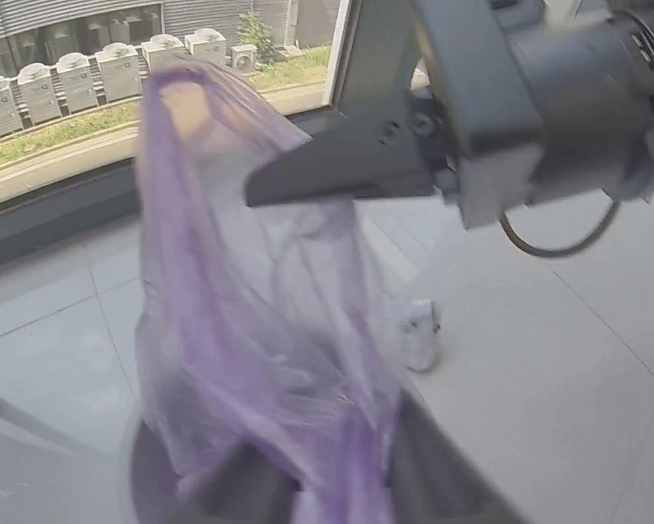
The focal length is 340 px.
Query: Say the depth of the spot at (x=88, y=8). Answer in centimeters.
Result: The spot at (x=88, y=8) sits about 35.6 cm away.
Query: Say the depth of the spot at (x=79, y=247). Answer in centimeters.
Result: The spot at (x=79, y=247) sits about 52.6 cm away.
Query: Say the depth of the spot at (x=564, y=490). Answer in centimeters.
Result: The spot at (x=564, y=490) sits about 43.1 cm away.
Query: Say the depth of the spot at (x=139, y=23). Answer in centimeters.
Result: The spot at (x=139, y=23) sits about 42.2 cm away.
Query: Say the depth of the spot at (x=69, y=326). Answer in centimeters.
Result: The spot at (x=69, y=326) sits about 45.3 cm away.
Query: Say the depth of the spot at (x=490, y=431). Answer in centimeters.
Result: The spot at (x=490, y=431) sits about 48.0 cm away.
